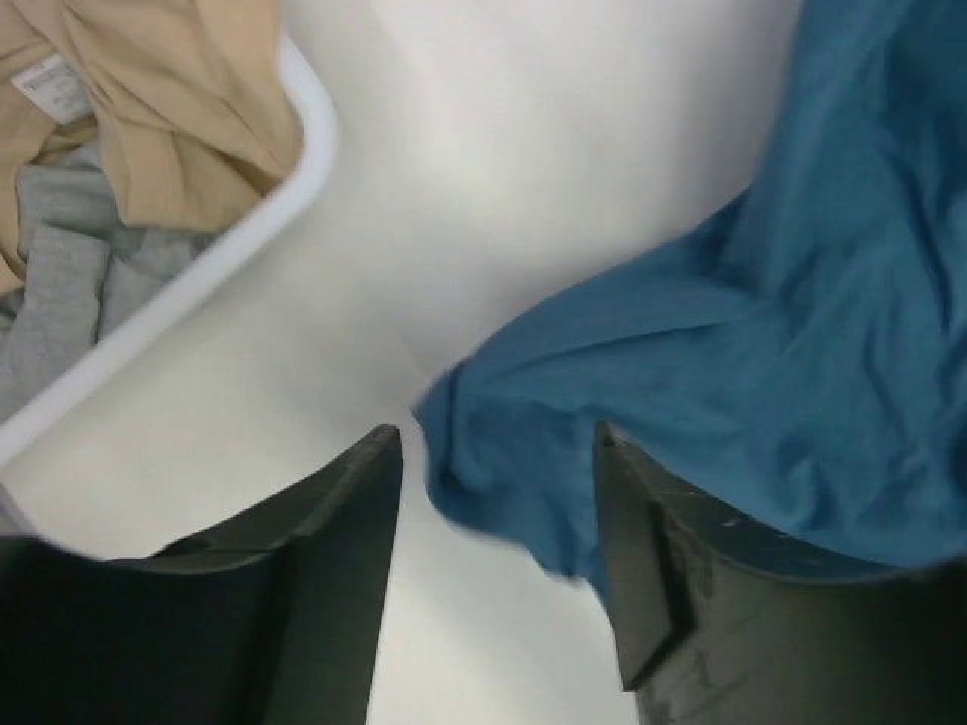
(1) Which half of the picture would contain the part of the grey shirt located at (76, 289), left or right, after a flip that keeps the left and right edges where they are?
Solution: left
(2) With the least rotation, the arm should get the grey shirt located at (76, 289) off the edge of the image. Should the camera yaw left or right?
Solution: right
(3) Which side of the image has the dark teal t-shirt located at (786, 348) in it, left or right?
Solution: right
